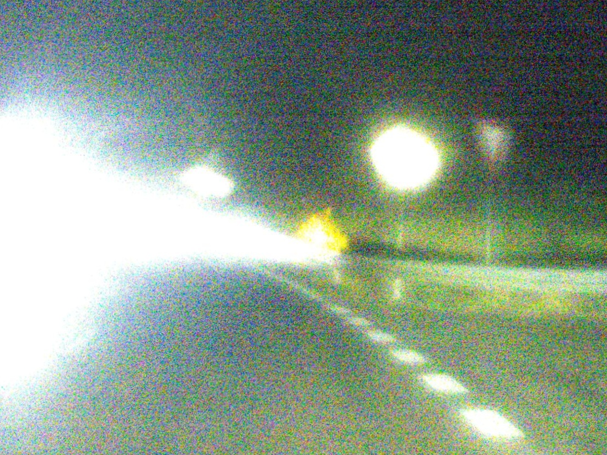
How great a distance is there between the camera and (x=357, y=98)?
120 feet

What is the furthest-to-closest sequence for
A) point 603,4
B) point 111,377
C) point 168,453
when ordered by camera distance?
point 603,4 → point 111,377 → point 168,453

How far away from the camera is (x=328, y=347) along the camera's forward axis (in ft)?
121

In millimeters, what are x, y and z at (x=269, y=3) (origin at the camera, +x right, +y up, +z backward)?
(-652, 4310, -36596)

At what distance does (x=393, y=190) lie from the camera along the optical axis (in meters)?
36.8

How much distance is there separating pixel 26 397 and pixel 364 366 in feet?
71.8

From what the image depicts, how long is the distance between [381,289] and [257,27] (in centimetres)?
560

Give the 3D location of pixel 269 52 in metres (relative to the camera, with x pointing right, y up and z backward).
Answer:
(-0.65, 3.39, -36.79)

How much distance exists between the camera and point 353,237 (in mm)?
37042

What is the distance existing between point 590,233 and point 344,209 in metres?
5.57

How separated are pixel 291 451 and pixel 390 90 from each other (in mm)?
25280

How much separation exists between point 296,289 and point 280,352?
1352 millimetres

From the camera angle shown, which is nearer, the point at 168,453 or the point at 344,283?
the point at 168,453

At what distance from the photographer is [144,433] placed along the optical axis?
12.6 metres

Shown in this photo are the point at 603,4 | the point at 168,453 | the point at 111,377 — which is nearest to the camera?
the point at 168,453

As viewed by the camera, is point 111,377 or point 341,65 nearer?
point 111,377

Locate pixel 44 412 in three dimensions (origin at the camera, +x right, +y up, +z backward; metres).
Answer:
(-1.93, -1.37, -14.08)

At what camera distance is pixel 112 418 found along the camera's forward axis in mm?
13606

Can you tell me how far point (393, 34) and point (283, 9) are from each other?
86.4 inches

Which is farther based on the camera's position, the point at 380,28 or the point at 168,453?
the point at 380,28

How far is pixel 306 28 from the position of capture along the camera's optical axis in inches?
1446

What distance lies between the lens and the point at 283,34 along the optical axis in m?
36.8

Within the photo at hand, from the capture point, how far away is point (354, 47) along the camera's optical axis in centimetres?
3671
